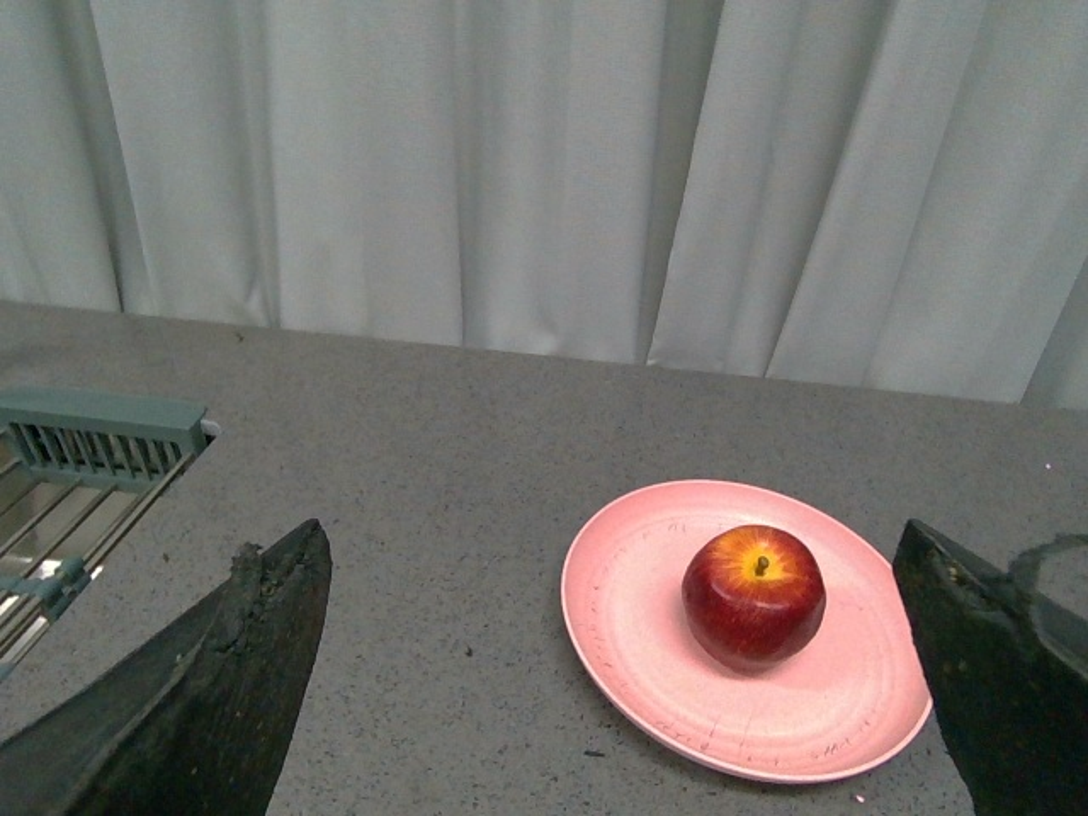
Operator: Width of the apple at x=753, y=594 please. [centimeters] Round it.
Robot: about 8cm
